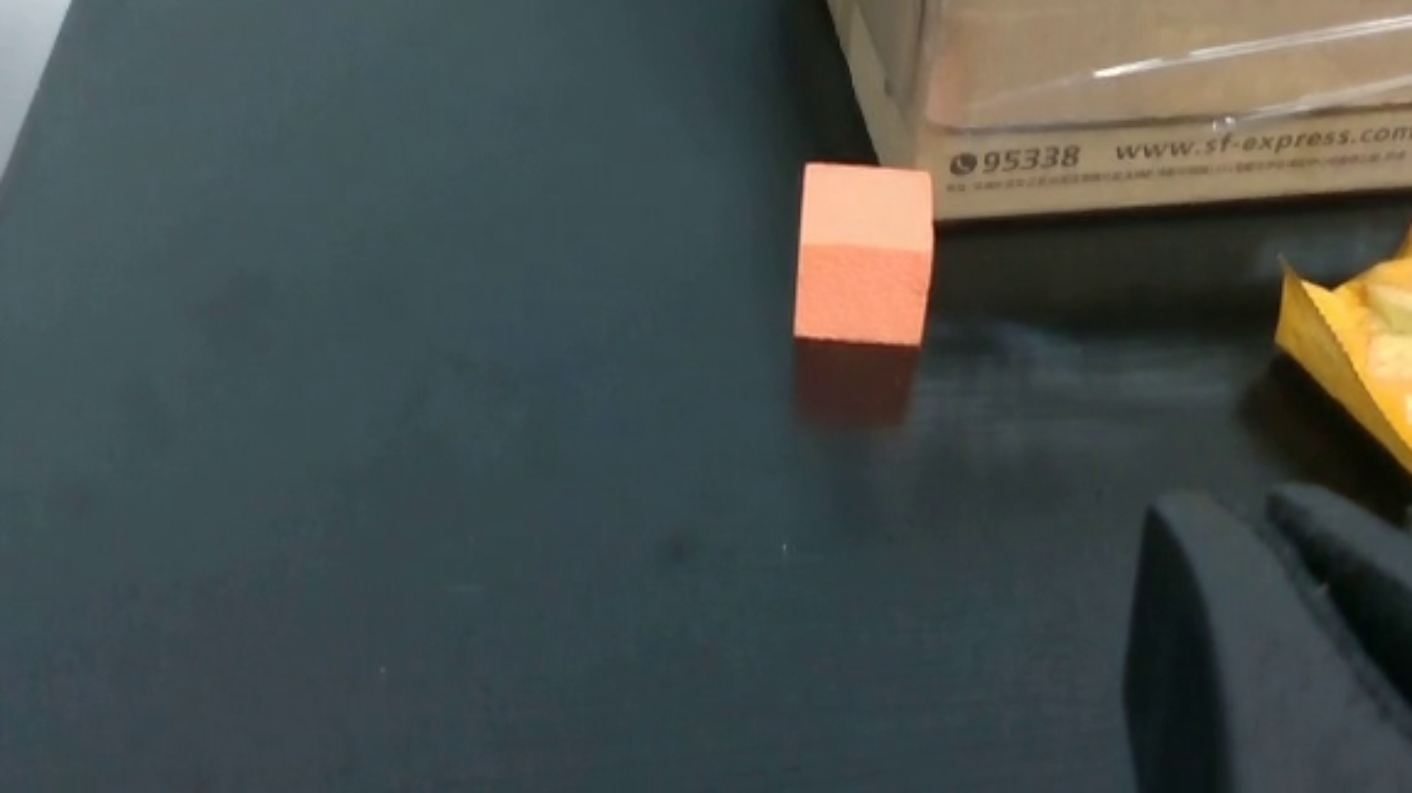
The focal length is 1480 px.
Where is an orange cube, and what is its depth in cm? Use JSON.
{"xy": [863, 288], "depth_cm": 41.8}
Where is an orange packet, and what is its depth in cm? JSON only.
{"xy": [1381, 340], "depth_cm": 39.6}
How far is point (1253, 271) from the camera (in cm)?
45.0
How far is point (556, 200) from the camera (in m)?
0.48
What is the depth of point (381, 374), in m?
0.42
